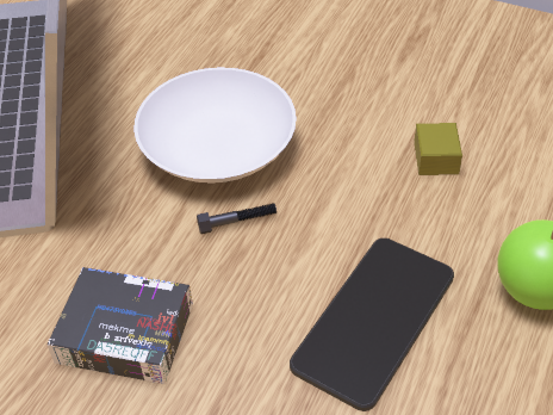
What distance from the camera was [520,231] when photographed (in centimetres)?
65.5

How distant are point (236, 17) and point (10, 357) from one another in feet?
1.456

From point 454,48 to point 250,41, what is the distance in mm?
208

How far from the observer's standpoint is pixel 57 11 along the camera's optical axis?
609mm

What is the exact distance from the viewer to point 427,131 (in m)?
0.770

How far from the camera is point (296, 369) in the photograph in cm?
63.9

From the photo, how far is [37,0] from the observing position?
94.4 cm

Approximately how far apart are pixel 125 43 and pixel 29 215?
0.250 m

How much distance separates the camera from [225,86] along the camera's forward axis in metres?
0.830

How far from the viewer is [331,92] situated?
84.8cm

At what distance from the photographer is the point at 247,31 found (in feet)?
3.004

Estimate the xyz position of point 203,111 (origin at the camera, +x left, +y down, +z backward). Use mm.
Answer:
(69, -91, -827)

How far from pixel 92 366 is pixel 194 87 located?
0.298 metres

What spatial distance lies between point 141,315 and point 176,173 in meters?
0.140

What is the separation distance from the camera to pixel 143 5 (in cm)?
95.2

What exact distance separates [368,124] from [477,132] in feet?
0.327

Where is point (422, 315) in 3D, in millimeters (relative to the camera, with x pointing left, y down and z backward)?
(-111, 82, -666)

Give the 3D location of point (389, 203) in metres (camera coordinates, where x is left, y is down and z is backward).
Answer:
(-0.097, -0.004, -0.752)
